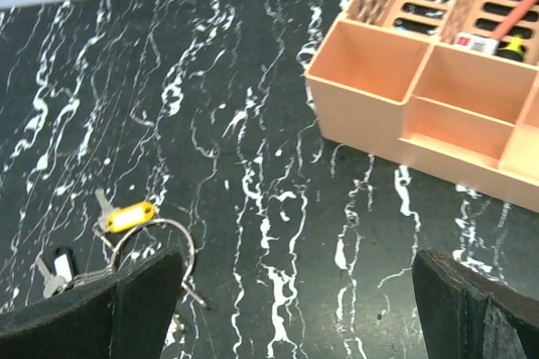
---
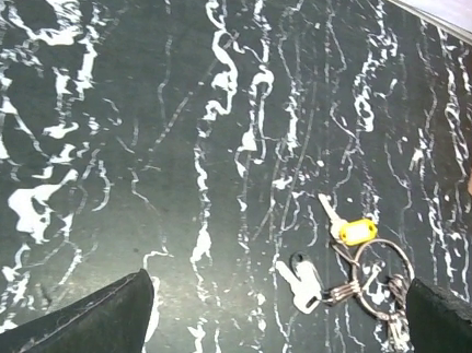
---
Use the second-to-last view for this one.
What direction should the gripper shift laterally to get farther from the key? Right.
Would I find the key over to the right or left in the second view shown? Right.
